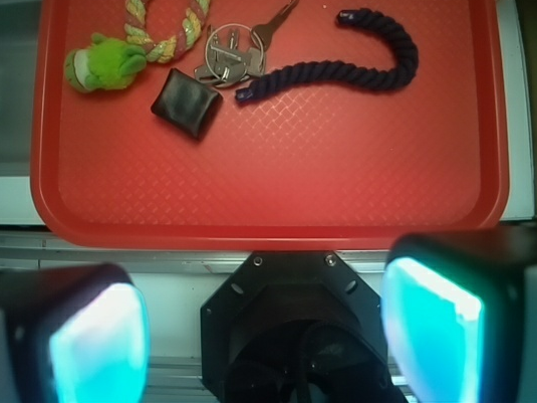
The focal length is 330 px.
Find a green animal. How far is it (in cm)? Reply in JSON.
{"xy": [101, 62], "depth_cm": 26.3}
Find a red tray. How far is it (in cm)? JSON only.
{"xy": [264, 202], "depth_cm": 28.4}
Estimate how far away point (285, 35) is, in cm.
29.1
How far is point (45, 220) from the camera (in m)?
0.269
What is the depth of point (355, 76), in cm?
28.3
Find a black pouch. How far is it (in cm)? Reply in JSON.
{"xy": [187, 103], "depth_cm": 26.8}
